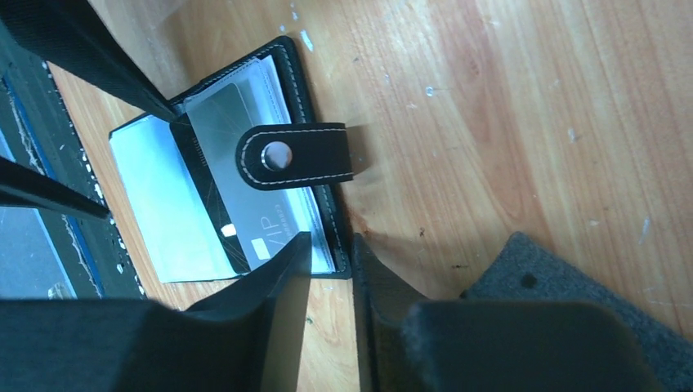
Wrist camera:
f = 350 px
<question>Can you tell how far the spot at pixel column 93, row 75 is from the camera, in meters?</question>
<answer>0.158 m.</answer>
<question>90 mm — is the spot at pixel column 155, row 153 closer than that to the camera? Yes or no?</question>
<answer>No.</answer>
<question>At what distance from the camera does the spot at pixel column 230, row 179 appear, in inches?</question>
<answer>6.7 in.</answer>
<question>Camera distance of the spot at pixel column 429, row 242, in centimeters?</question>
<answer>13.5 cm.</answer>
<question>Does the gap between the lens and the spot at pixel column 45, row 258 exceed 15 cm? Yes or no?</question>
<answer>Yes.</answer>
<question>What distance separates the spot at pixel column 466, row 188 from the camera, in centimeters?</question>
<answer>12.2 cm.</answer>
